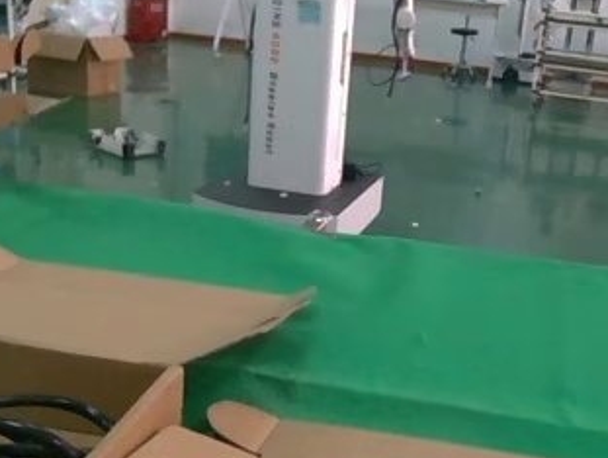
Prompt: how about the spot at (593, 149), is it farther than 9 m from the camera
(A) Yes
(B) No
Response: B

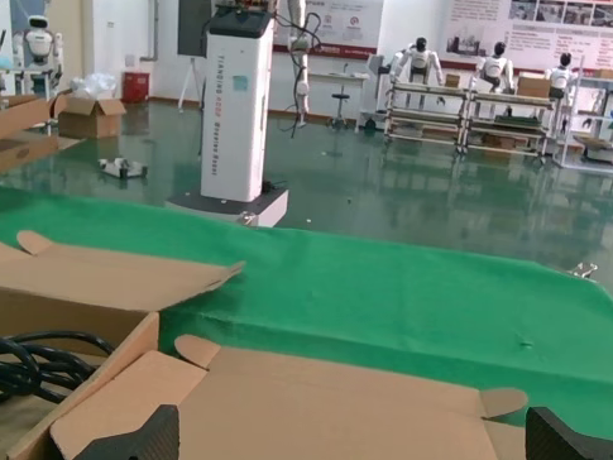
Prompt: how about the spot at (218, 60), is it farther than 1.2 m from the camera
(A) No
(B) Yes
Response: B

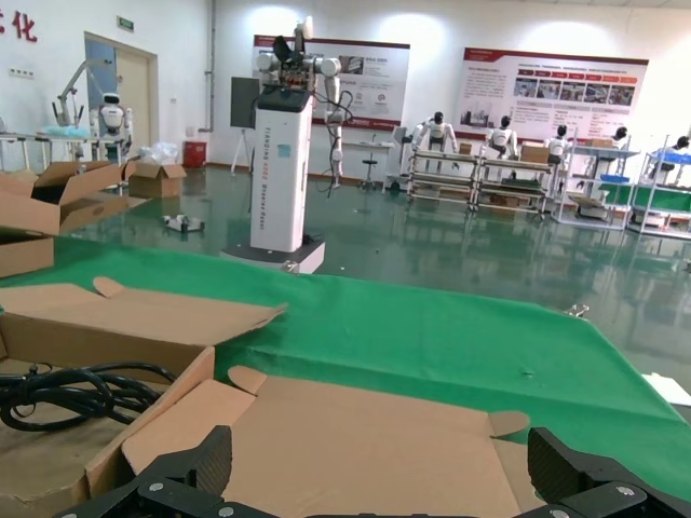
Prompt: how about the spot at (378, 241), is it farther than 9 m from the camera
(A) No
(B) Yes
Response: A

